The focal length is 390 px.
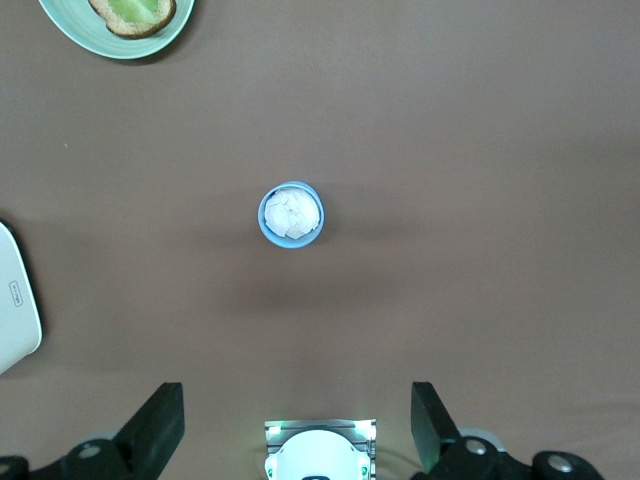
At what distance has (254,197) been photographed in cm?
56.1

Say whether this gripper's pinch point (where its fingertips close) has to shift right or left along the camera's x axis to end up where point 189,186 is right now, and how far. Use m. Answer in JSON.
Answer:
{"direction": "left", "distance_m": 0.182}

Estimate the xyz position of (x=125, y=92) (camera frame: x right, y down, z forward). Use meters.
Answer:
(-0.266, -0.205, 0.518)

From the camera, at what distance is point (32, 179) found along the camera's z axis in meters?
0.55

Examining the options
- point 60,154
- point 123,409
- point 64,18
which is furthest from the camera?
point 123,409

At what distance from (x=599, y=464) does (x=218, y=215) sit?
2.660 ft

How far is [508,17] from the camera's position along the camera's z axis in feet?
1.62

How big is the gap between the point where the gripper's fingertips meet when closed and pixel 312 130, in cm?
42.9

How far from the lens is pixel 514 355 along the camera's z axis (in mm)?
640

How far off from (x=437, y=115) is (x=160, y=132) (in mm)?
382

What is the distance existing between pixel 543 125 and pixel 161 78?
0.52 m

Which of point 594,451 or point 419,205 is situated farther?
point 594,451

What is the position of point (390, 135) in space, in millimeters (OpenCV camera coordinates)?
(93, -151, 536)

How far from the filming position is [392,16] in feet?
1.61

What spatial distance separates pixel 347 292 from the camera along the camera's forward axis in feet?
1.99

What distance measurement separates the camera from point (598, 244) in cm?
58.4

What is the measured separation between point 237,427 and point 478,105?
25.49 inches

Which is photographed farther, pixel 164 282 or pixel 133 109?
pixel 164 282

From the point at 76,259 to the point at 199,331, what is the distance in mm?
216

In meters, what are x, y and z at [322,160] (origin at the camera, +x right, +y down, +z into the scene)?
(-0.001, -0.118, 0.546)

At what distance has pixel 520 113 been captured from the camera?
528 millimetres

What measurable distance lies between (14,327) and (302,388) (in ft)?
1.45

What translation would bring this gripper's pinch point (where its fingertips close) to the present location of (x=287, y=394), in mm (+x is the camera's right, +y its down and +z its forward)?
(-51, 194, 497)

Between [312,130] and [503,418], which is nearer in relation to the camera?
[312,130]

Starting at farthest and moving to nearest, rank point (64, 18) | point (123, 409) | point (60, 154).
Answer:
point (123, 409) → point (60, 154) → point (64, 18)

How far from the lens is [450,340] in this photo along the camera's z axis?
24.82 inches

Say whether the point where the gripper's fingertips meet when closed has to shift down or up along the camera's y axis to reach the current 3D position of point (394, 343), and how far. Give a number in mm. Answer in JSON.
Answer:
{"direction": "down", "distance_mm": 99}
